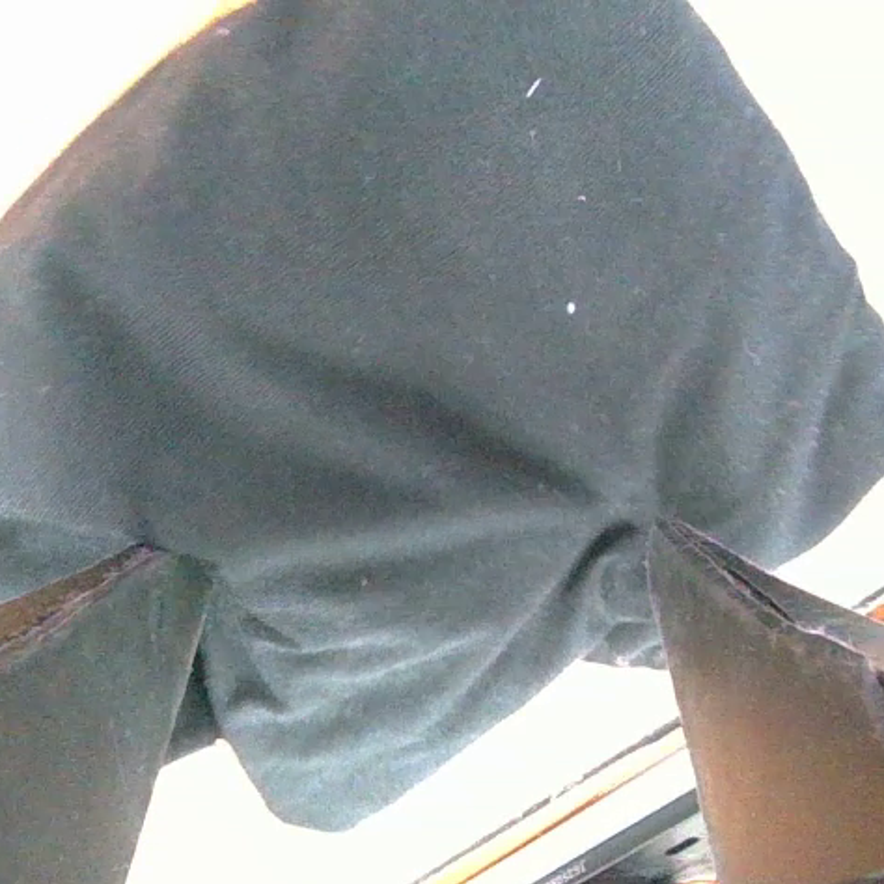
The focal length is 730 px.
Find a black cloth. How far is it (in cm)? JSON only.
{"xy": [429, 280], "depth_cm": 14.1}
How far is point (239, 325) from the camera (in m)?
0.13
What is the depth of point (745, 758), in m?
0.10
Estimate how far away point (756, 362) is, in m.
0.17
